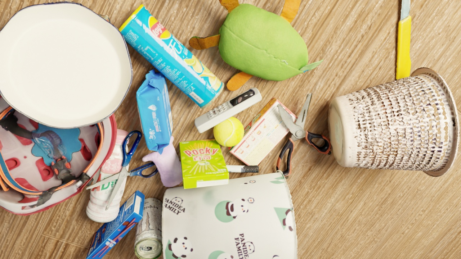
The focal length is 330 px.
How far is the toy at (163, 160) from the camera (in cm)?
71.8
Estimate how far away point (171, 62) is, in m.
0.591
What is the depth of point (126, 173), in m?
0.667
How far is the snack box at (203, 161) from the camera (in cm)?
66.7
